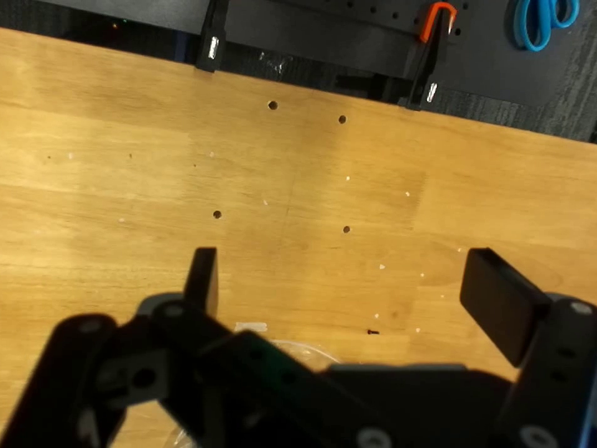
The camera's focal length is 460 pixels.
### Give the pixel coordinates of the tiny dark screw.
(373, 332)

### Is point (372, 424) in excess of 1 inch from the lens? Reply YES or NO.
YES

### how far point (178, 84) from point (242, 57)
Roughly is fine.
around 3 inches

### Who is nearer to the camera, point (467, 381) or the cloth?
No cloth in view, so I can't say.

